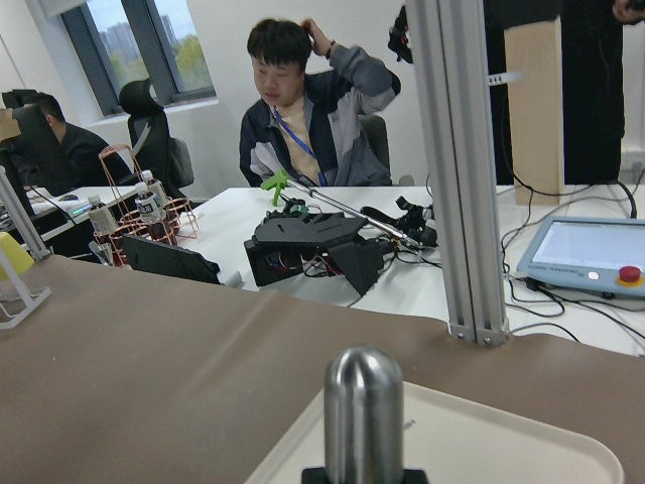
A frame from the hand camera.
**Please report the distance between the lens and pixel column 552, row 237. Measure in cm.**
The camera sees pixel column 552, row 237 at a depth of 82.6 cm.

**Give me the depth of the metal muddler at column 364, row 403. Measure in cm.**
From where the picture was taken, the metal muddler at column 364, row 403 is about 12.1 cm away.

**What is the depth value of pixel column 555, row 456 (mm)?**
From where the picture was taken, pixel column 555, row 456 is about 412 mm away.

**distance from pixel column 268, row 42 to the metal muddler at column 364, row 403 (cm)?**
The straight-line distance between pixel column 268, row 42 and the metal muddler at column 364, row 403 is 125.5 cm.

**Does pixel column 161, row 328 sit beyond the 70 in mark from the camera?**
No

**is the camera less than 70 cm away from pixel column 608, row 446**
Yes

